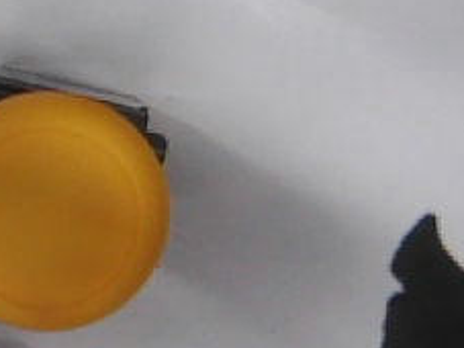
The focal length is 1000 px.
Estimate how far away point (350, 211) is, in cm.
23.7
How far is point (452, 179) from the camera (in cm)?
23.7
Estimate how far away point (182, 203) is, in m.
0.236
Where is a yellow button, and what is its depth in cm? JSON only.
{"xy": [52, 189], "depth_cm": 15.8}
